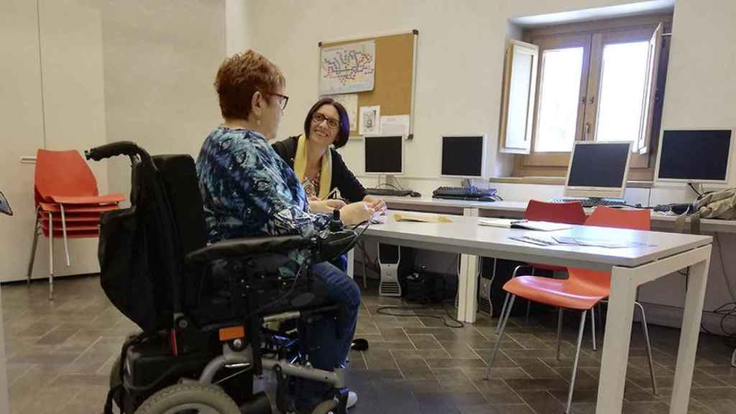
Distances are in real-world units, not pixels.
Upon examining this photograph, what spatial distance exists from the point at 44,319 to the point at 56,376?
2.94ft

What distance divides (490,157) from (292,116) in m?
2.11

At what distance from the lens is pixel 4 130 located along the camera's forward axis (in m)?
3.19

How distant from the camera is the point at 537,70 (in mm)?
3570

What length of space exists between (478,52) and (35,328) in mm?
3541

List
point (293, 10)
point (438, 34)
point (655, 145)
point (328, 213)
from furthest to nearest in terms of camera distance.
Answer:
1. point (293, 10)
2. point (438, 34)
3. point (655, 145)
4. point (328, 213)

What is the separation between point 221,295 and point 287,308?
19 cm

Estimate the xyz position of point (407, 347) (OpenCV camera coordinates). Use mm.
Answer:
(217, 777, 2404)

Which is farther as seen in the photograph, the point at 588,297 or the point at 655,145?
the point at 655,145

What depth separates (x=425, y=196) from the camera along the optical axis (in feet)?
12.1

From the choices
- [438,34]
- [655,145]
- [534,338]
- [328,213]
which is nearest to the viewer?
[328,213]

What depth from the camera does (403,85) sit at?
3.85 metres

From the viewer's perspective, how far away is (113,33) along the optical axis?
388 cm

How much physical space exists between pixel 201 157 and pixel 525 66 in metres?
2.97

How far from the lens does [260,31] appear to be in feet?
15.4

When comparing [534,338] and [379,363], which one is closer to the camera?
[379,363]

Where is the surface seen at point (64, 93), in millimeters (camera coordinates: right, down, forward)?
(-2364, -887, 3387)

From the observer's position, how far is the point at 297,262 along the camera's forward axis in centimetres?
119

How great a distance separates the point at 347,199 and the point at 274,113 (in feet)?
3.04

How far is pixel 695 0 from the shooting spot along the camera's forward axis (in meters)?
2.78

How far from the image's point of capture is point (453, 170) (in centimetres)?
346

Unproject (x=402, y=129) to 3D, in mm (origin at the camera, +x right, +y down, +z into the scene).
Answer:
(311, -690, 3883)

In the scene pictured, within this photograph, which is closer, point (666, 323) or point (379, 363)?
point (379, 363)
